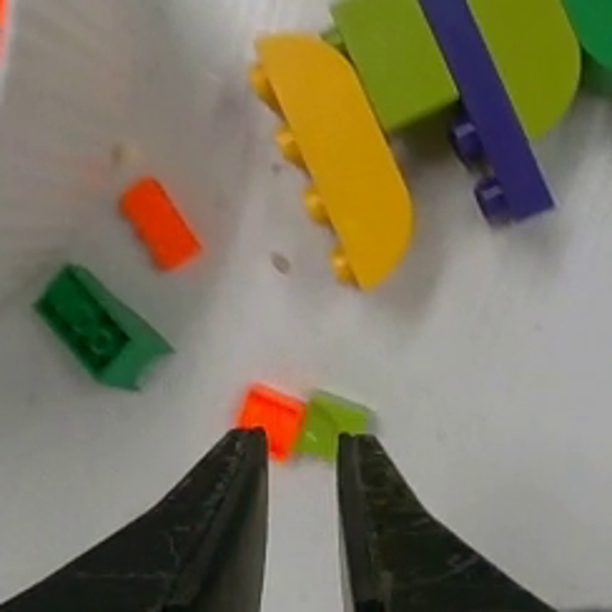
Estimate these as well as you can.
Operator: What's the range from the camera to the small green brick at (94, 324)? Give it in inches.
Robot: Around 9.9 in
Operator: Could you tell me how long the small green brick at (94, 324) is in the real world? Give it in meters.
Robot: Around 0.035 m
